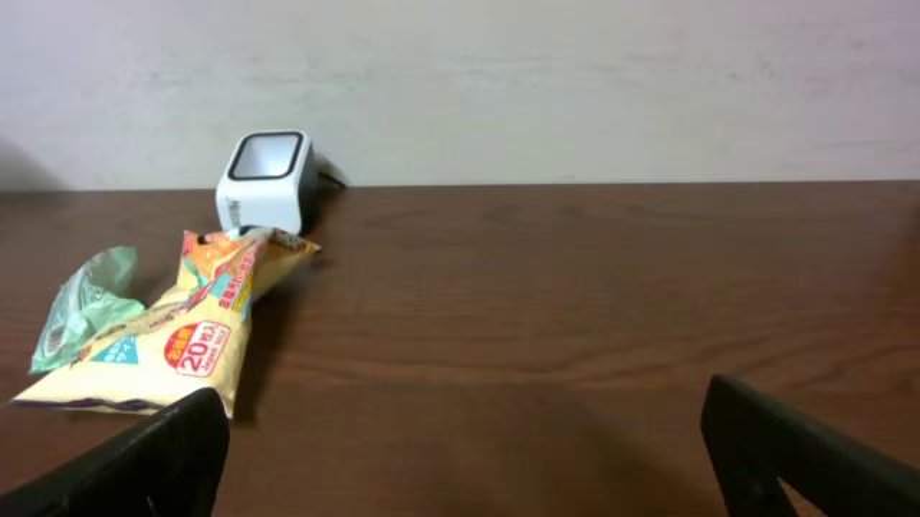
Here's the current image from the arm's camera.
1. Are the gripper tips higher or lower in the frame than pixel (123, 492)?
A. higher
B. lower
A
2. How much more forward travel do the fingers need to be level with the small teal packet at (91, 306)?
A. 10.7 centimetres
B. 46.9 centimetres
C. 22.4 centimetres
C
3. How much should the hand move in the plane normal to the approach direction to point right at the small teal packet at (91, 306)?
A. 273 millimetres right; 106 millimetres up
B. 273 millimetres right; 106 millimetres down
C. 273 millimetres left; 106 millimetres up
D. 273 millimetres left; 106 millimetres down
D
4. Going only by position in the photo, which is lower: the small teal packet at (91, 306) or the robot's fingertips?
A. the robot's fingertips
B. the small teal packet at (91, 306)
A
